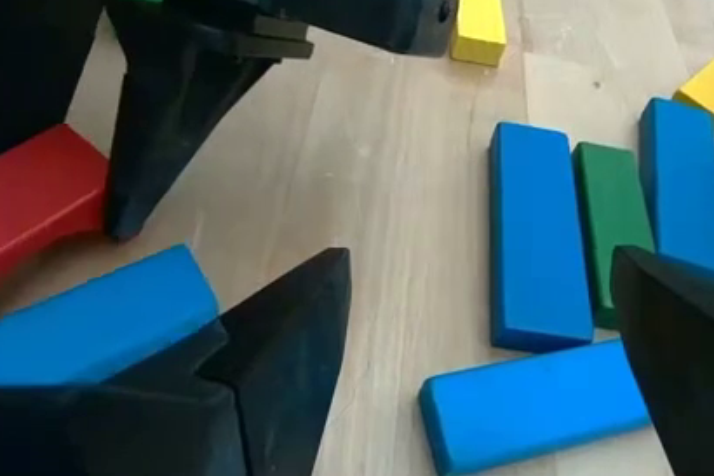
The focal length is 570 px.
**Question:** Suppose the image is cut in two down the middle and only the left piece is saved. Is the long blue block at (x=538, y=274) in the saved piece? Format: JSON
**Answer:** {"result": "no"}

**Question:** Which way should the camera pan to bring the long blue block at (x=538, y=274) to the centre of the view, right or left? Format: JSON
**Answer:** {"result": "right"}

